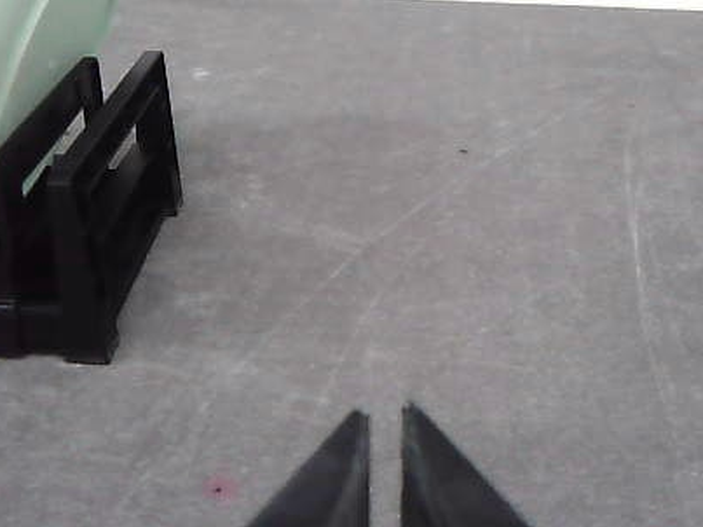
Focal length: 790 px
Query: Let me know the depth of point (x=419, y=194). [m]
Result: 0.408 m
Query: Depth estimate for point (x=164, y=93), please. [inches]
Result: 14.2 in
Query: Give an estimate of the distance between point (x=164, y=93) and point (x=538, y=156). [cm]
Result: 21.0 cm
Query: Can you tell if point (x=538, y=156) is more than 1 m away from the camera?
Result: No
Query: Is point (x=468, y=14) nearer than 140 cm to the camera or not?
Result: Yes
